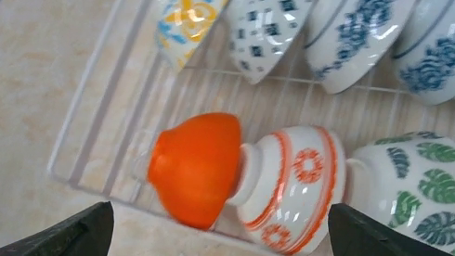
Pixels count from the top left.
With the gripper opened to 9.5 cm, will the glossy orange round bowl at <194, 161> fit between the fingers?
yes

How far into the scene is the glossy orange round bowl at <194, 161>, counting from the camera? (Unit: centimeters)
28.3

